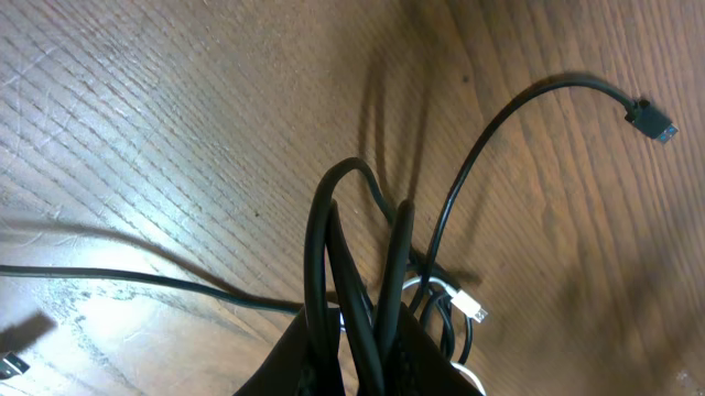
Report the depth value at point column 518, row 381. Tell me briefly.
=> Estimated at 30.2 cm.
what depth is point column 409, row 50 at
Tell me briefly.
=> 17.4 cm.
Which one is closer up, point column 629, row 241 or point column 229, row 328? Answer in a sentence.
=> Pretty sure it's point column 229, row 328.
Guess how far point column 320, row 323 is from the lens. Tell me briefly.
=> Approximately 7.2 cm.
